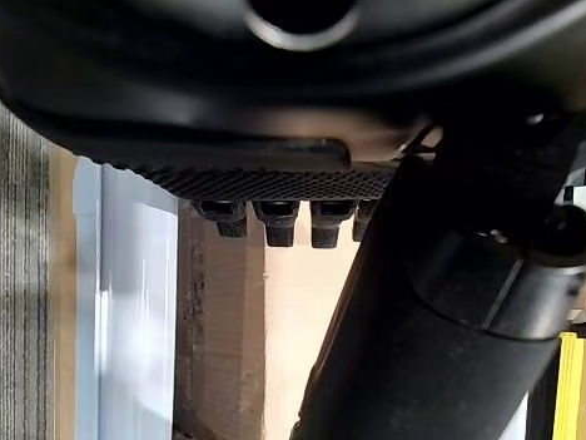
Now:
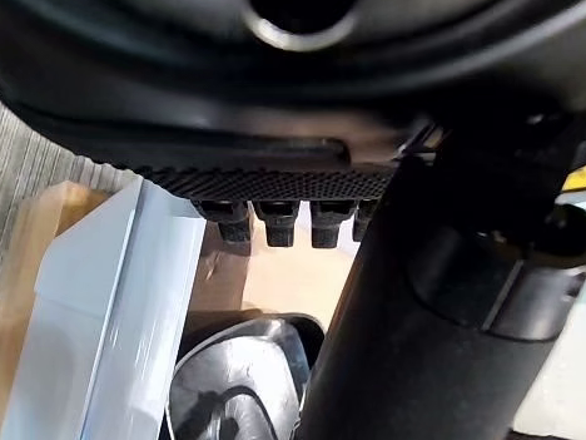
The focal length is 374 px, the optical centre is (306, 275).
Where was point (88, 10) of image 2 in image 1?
on the gripper
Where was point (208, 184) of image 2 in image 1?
on the gripper
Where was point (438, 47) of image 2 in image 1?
on the gripper
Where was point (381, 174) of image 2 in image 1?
on the gripper
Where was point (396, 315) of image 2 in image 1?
on the gripper
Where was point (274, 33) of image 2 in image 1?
moved
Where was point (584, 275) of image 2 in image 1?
on the gripper
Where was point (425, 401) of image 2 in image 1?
on the gripper
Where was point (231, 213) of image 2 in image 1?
on the gripper
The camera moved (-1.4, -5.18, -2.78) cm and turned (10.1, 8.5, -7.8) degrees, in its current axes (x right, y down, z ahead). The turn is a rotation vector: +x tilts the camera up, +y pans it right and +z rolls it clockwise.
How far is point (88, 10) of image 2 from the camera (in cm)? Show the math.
In image 1: it moves with the camera, so can't triangulate
Depth ≈ 4.6 cm
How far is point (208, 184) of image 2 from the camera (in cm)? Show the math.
In image 1: it moves with the camera, so can't triangulate
Depth ≈ 8.4 cm
